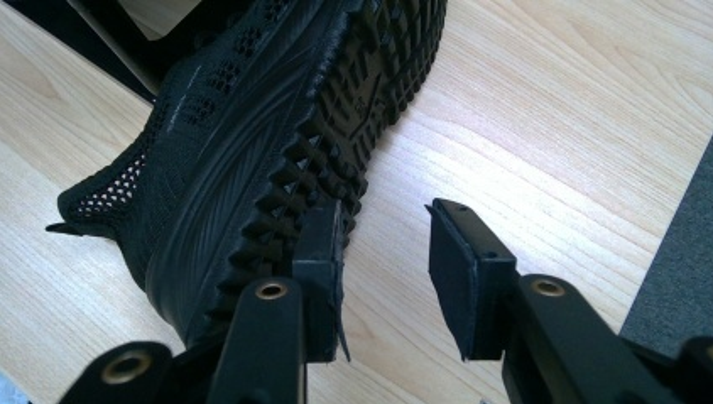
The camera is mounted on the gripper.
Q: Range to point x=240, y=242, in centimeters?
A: 11.1 cm
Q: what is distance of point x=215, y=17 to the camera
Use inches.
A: 8.8 in
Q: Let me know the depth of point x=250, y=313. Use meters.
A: 0.063 m
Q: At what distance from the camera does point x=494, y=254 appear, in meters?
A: 0.076 m
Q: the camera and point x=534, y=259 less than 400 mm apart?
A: yes
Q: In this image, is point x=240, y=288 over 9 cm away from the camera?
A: yes
